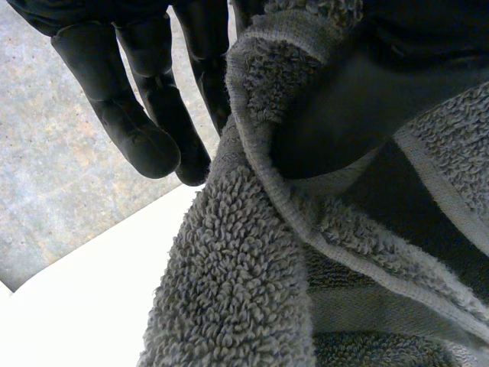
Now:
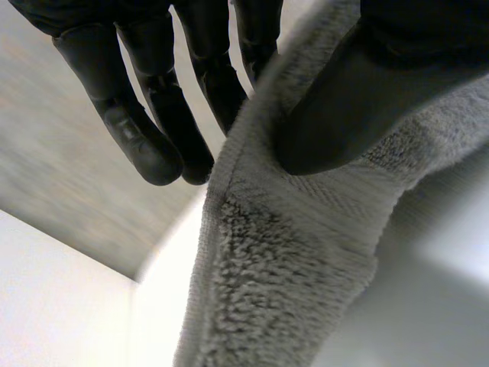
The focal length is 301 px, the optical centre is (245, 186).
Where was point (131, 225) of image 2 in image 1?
[35, 228]
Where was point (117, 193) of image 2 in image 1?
[32, 188]
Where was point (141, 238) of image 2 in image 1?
[41, 246]
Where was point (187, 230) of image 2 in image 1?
[93, 254]
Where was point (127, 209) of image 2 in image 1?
[38, 209]
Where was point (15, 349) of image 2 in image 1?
out of view
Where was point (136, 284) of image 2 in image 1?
[10, 297]
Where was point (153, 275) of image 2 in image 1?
[34, 293]
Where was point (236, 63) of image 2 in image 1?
hidden
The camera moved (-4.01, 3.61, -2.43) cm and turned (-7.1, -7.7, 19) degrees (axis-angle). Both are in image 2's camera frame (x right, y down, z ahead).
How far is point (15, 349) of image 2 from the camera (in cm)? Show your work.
Match in image 1: out of view, so can't triangulate
Depth by eye ≈ 39.4 cm
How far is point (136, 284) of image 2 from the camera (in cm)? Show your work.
Match in image 1: (10, 297)
Lens distortion: small
Corrected for the turn = (10, 297) rotated by (7.1, 7.7, -19) degrees = (113, 305)
Disparity in x = 113 - 136 = -23 px
Pixels from centre = 113 - 245 = -132 px
Depth = (focal length × move right - pixels from centre × move ahead) / disparity = (301 × (-4.01) - (-132) × (-2.43)) / (-23) = (-1207.01 - 320.76) / (-23) = -1527.77 / (-23) = 66.4 cm
